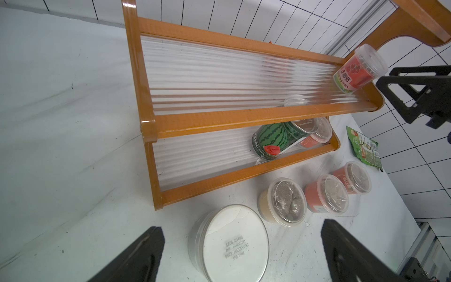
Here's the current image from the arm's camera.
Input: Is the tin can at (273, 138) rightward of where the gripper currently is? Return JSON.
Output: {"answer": true}
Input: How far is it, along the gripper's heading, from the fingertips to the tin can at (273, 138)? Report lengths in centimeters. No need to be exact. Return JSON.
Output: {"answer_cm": 20}
